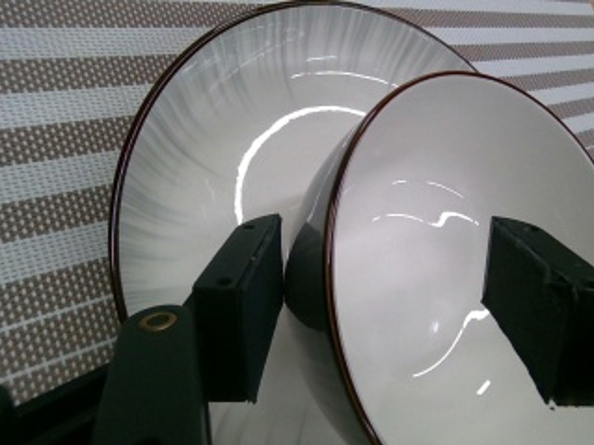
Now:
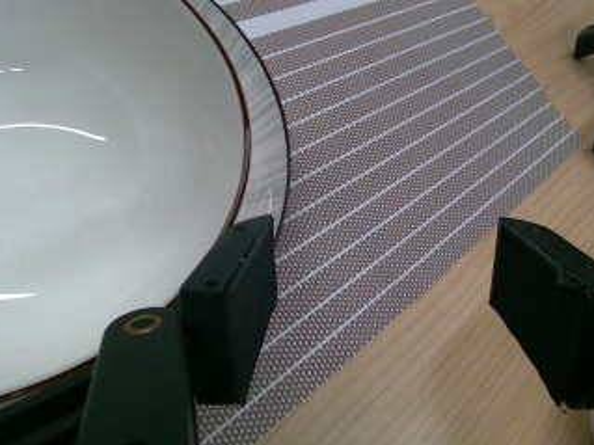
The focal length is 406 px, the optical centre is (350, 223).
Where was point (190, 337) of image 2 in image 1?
on the gripper
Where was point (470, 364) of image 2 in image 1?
out of view
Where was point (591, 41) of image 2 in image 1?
out of view
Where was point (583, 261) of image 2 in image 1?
on the gripper
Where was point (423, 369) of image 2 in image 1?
out of view
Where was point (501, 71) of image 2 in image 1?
out of view
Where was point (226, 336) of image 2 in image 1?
on the gripper
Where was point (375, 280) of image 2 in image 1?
hidden
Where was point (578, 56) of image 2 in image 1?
out of view
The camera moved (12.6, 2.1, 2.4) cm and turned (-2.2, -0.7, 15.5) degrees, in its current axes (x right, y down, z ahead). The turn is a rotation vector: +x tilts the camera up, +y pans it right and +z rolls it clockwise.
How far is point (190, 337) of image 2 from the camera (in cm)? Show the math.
In image 1: it moves with the camera, so can't triangulate
Depth by eye ~ 7.0 cm
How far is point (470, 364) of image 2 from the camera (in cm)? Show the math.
In image 1: out of view, so can't triangulate
Depth by eye ~ 19.1 cm
